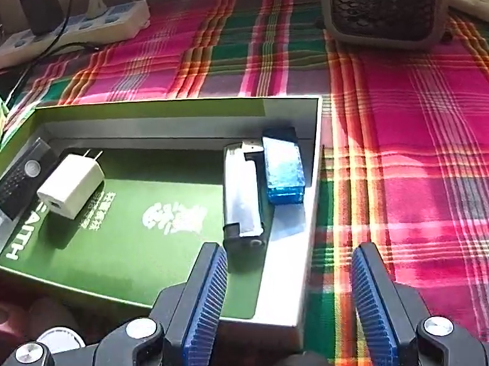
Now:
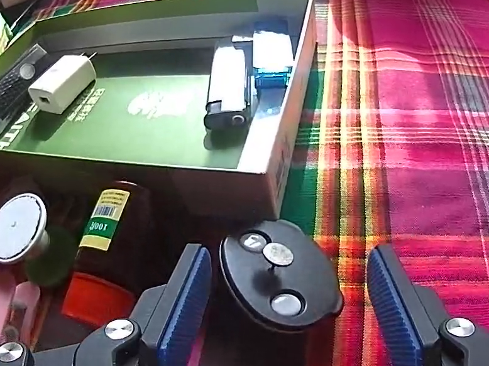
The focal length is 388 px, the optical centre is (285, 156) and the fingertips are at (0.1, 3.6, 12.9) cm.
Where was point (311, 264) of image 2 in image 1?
out of view
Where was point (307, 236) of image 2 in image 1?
[329, 361]
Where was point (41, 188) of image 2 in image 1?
[70, 311]
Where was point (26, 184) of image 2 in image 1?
[55, 310]
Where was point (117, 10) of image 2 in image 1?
[120, 105]
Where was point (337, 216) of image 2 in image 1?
[355, 340]
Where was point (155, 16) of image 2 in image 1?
[161, 115]
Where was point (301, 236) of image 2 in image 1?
[325, 365]
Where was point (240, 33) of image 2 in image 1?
[249, 140]
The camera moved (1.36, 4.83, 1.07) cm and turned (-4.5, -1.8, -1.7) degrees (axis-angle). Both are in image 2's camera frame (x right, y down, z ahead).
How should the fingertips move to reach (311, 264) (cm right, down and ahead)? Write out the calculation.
Same point in image 1: out of view, so can't triangulate
Estimated depth ≈ 13.1 cm
Right of the camera ≈ 0.9 cm
Down from the camera ≈ 3.8 cm
Offset = (right, down, depth) − fingertips = (0.9, 3.8, 13.1) − (0.1, 3.6, 12.9) = (0.8, 0.2, 0.2) cm
Would the fingertips close on that exact spot? yes
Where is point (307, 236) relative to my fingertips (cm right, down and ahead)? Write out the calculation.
Same point in image 1: (329, 361)
Lens distortion: too large to triangulate
Estimated depth ≈ 14.2 cm
Right of the camera = (x − centre x) × depth ÷ focal length = (307 − 285) × 14.2 ÷ 388 = 0.8 cm
Down from the camera = (y − centre y) × depth ÷ focal length = (236 − 156) × 14.2 ÷ 388 = 2.9 cm
Offset = (right, down, depth) − fingertips = (0.8, 2.9, 14.2) − (0.1, 3.6, 12.9) = (0.7, -0.7, 1.3) cm
Would the fingertips close on that exact spot? maybe
